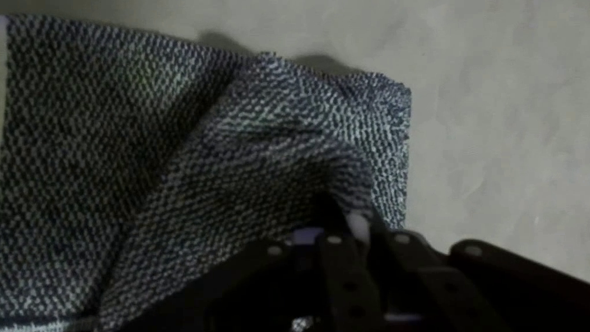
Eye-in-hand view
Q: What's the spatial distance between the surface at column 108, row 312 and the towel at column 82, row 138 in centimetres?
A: 7 cm
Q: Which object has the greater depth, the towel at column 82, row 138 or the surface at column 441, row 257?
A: The towel at column 82, row 138
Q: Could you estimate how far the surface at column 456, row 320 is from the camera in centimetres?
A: 9 cm
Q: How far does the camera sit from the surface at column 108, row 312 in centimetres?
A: 16 cm
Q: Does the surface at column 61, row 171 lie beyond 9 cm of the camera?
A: Yes
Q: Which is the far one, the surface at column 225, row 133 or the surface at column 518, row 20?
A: The surface at column 518, row 20
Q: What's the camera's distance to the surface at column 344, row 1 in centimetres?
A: 26 cm
